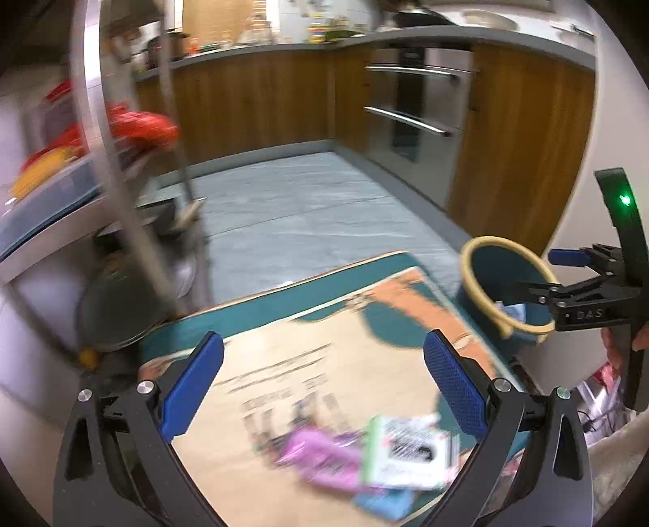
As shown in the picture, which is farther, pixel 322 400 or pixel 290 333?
pixel 290 333

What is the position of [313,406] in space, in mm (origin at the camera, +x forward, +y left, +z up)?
(272, 11, -172)

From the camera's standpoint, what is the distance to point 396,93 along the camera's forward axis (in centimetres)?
82.7

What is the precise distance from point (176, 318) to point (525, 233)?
0.841 metres

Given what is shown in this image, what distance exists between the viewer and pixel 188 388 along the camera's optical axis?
2.87 inches

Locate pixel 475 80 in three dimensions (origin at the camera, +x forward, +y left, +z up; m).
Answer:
(0.476, -0.454, 0.550)

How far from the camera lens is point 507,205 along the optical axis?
56.0 cm

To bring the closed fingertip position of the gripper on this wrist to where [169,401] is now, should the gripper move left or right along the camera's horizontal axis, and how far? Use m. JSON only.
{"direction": "left", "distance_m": 0.048}

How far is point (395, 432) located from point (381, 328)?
17.7cm

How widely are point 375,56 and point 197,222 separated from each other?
1058mm

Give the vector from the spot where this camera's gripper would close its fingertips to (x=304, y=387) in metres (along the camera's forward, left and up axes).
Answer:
(0.160, 0.022, -0.120)

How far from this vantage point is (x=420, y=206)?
3.172ft

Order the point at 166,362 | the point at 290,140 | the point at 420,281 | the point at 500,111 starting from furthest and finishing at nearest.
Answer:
1. the point at 290,140
2. the point at 500,111
3. the point at 420,281
4. the point at 166,362

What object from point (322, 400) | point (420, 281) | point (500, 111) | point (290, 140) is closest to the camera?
point (322, 400)

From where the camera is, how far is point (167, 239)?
0.533 m

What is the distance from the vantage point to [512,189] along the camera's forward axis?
0.527m

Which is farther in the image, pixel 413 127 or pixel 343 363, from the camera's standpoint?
pixel 413 127

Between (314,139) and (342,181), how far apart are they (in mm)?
529

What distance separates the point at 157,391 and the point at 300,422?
245 mm

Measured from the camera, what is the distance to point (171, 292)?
0.331 m

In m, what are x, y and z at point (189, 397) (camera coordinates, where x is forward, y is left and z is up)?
(0.072, 0.048, -0.047)

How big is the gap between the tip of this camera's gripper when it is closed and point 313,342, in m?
0.221

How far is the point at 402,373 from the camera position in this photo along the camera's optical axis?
0.299m

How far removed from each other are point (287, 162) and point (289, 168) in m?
0.113

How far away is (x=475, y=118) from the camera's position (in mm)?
551

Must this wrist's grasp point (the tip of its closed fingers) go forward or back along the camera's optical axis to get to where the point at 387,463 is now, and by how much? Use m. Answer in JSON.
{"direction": "forward", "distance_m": 0.031}

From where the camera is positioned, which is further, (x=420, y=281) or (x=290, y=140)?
(x=290, y=140)
